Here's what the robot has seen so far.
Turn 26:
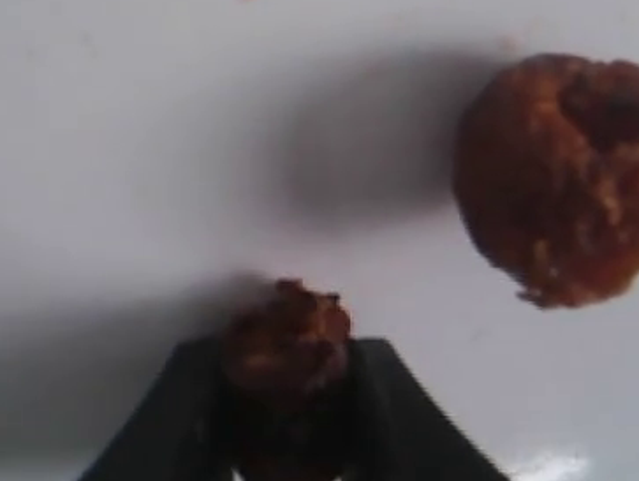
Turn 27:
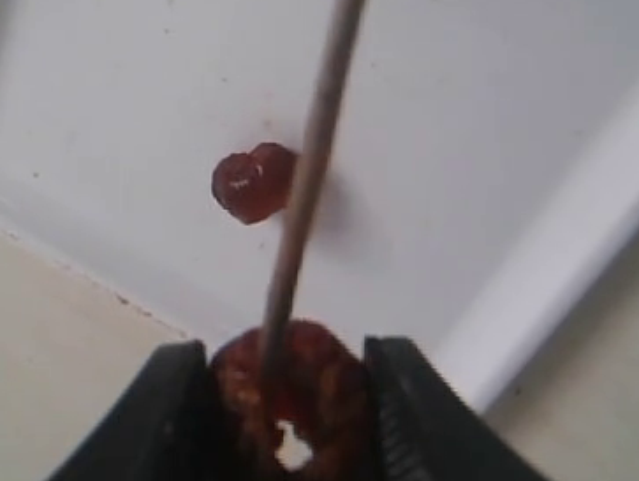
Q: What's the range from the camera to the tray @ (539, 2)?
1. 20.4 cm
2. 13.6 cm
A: 1
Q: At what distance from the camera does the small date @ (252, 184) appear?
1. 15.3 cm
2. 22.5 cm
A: 2
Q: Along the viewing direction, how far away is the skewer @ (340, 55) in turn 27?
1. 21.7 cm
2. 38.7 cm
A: 1
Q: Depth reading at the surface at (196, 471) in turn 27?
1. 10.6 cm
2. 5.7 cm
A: 1
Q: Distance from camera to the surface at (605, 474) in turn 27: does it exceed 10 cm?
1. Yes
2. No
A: 1
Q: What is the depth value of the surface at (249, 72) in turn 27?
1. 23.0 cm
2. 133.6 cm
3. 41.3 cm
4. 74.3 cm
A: 1
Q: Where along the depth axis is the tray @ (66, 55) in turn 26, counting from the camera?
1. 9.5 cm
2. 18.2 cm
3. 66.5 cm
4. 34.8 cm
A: 1
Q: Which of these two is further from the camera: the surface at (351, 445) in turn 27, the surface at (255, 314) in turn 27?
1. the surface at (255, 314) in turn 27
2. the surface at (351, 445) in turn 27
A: 1
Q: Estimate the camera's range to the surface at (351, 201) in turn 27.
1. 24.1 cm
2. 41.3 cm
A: 1
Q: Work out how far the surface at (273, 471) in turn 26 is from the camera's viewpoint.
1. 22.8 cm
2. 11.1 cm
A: 2
